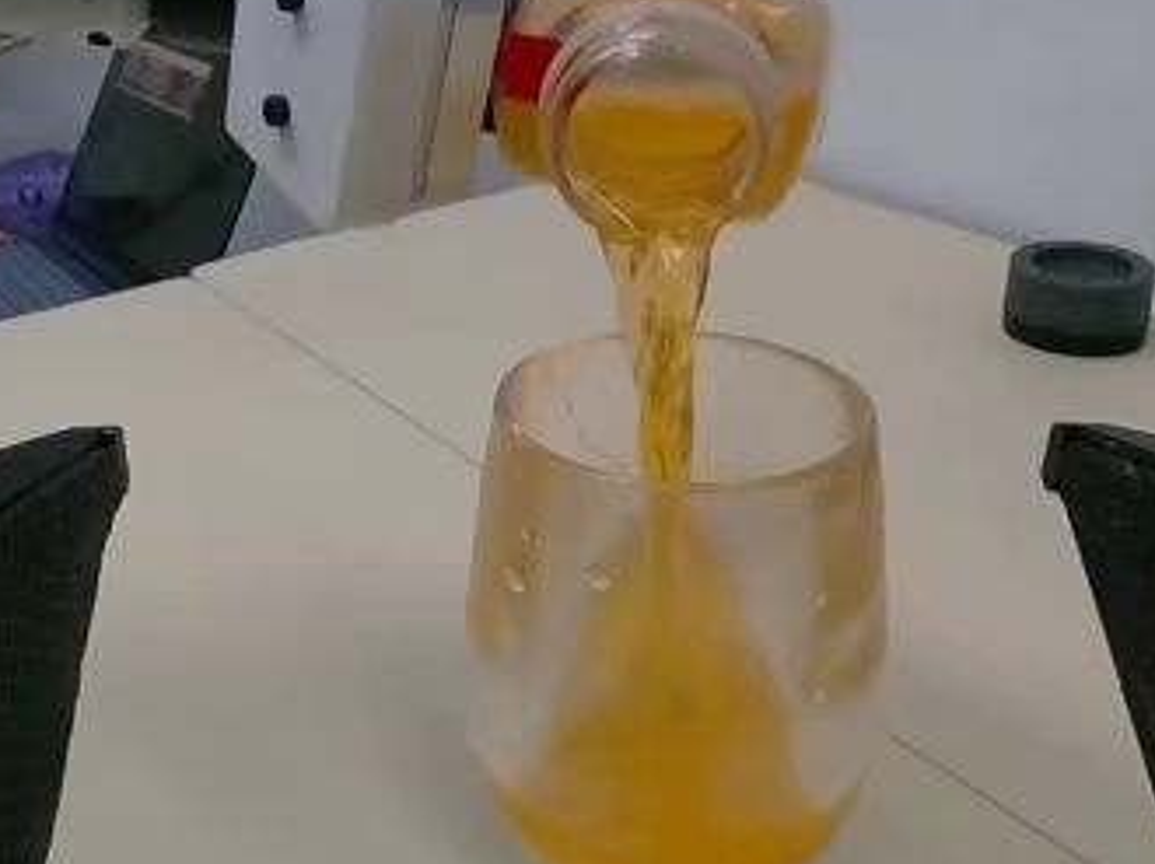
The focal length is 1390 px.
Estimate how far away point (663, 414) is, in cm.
22.9
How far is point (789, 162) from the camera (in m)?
0.233
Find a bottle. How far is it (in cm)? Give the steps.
Position in the image: (663, 68)
Edge pixels: (506, 47), (813, 131)
Size in the image = √((813 - 506)² + (131 - 47)²) = 318 px
Actual size ≈ 5.3 cm
Distance = focal length · actual size / size in the image = 1390 · 5.3 / 318 = 23.2 cm
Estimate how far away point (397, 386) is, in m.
0.623
